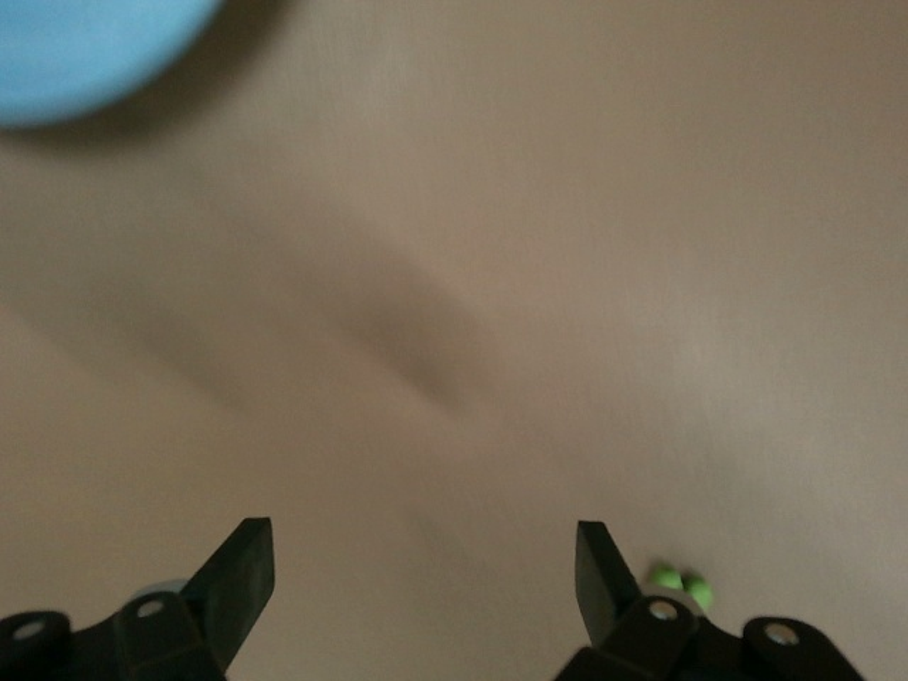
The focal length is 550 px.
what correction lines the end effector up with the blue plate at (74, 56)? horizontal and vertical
0.119 meters left; 0.158 meters up.
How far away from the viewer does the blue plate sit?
0.184 meters.
